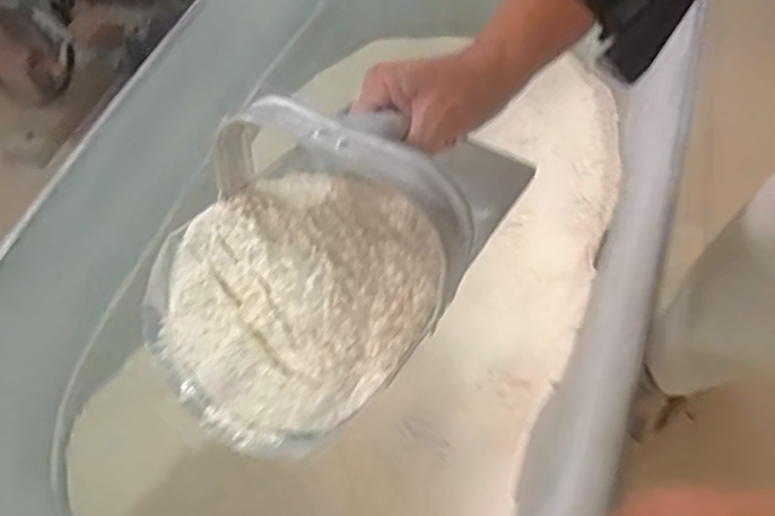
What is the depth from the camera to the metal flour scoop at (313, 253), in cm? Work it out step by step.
Edge pixels: (400, 116), (201, 422)
Physical size across the view ≈ 21.7 cm
Apparent size = √((400 − 201)² + (422 − 116)²) = 365 px
Focal length ≈ 630 px
Depth = focal length × physical size / apparent size = 630 × 21.7 / 365 = 37.5 cm
